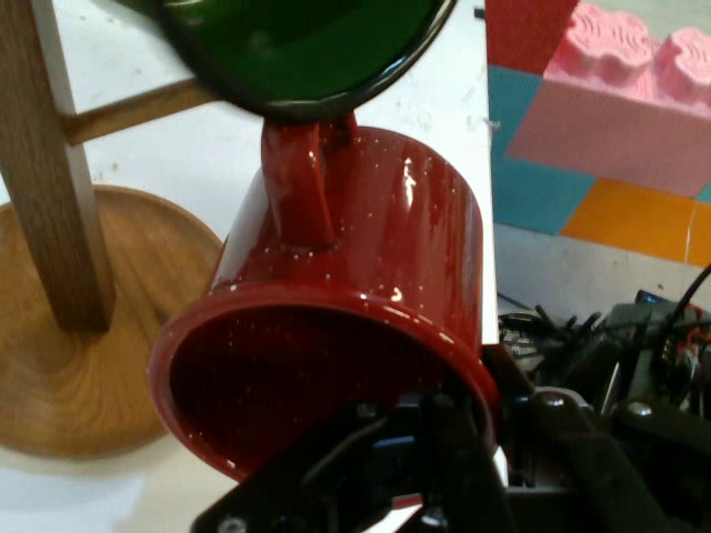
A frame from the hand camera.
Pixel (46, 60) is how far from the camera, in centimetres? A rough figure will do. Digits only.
19

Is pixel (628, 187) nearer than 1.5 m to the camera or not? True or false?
True.

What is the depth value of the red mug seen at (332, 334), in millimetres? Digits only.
223

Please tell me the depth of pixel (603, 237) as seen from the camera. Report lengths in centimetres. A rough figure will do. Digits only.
124

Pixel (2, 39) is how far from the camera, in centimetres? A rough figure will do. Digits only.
18

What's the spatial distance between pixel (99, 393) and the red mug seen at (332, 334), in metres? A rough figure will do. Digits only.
0.15

